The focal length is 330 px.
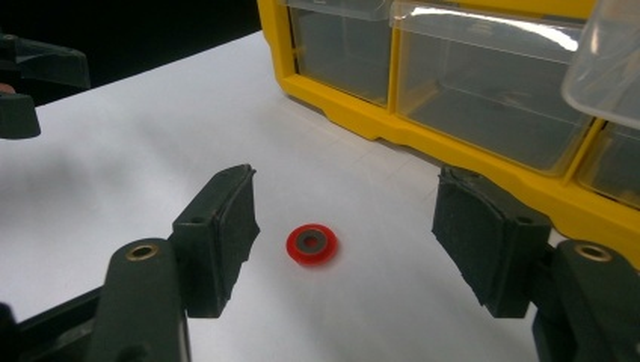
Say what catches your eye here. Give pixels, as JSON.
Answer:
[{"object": "ring", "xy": [311, 245]}]

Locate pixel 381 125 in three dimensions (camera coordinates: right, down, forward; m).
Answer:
(0.047, -0.042, 0.252)

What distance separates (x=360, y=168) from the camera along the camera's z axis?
0.807 ft

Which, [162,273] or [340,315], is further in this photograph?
[340,315]

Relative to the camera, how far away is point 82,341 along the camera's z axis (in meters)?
0.06

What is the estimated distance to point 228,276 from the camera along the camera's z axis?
80 millimetres

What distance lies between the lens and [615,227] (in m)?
0.16

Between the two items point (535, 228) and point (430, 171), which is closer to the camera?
point (535, 228)

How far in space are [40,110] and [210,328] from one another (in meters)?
0.35

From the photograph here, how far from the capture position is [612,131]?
6.07 inches

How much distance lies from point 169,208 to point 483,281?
208 millimetres

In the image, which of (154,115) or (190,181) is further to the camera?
(154,115)

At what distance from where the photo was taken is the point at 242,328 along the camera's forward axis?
16.2 centimetres

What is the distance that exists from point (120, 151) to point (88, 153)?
0.098ft

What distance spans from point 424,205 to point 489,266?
0.14 meters

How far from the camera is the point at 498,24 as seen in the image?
15.5 centimetres

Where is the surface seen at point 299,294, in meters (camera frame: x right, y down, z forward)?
(-0.010, 0.060, 0.173)

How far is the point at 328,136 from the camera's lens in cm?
28.1
